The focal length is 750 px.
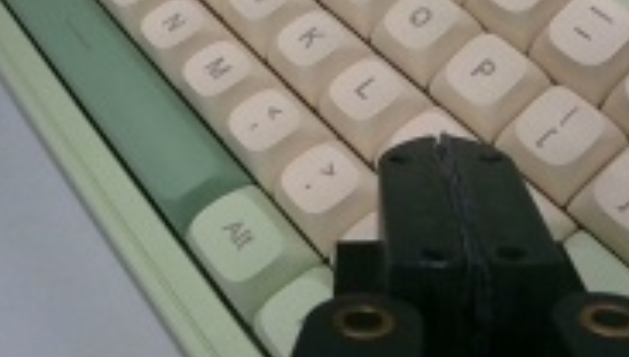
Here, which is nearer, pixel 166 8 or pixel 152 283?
pixel 152 283

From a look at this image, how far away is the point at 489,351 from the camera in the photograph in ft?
0.246

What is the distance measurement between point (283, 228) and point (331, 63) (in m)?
0.037

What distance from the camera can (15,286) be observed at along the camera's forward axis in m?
0.182

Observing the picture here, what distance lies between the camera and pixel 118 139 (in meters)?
0.163

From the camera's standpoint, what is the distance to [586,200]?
126mm

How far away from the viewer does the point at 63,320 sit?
6.86 inches

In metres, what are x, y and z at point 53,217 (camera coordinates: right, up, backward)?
(-0.063, -0.010, -0.189)

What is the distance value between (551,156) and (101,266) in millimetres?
106

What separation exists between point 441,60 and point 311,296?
5.4cm

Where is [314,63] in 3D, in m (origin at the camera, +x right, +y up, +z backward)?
(0.000, 0.024, -0.154)

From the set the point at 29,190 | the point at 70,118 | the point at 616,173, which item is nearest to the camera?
the point at 616,173

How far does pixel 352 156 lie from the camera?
0.472ft

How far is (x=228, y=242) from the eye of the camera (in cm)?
14.1

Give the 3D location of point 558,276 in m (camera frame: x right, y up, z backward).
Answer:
(0.024, -0.010, -0.073)

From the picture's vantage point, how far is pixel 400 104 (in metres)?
0.144

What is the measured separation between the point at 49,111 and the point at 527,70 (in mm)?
108

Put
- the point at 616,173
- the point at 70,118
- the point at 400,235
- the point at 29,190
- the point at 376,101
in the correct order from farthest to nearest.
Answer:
1. the point at 29,190
2. the point at 70,118
3. the point at 376,101
4. the point at 616,173
5. the point at 400,235

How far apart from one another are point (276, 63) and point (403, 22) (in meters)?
0.029

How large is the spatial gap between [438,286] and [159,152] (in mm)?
95

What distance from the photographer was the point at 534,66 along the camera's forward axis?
0.140m

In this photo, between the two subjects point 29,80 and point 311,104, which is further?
point 29,80
